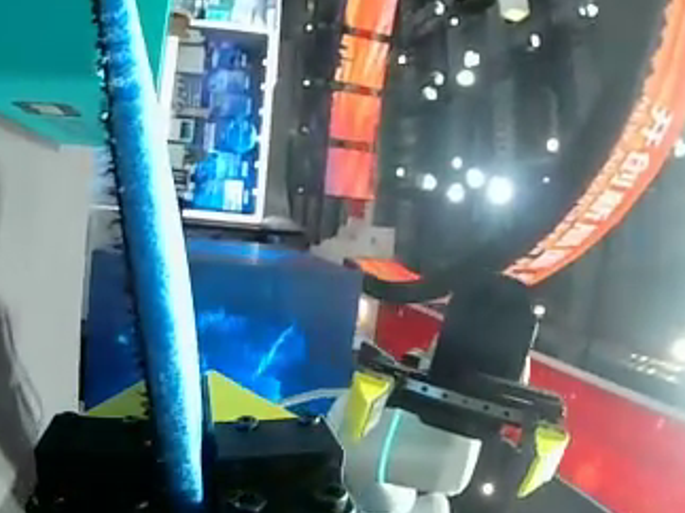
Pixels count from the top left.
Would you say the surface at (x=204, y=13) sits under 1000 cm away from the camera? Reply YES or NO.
YES
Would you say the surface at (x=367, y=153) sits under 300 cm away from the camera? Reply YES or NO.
NO
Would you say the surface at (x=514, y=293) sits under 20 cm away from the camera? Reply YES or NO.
NO
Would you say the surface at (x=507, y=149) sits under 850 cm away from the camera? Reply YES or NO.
YES
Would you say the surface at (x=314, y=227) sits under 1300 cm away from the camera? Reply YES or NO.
YES
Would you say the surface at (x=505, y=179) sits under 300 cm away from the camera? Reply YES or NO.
NO
